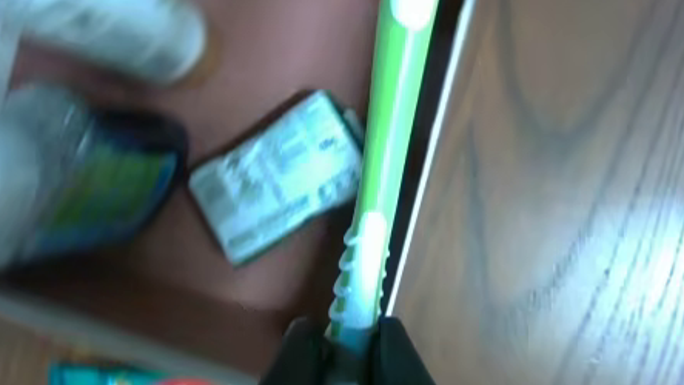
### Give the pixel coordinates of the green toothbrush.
x=393, y=123

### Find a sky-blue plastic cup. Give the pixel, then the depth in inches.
I don't see any sky-blue plastic cup in this image.

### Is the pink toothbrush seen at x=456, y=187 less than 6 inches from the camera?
I don't see any pink toothbrush in this image.

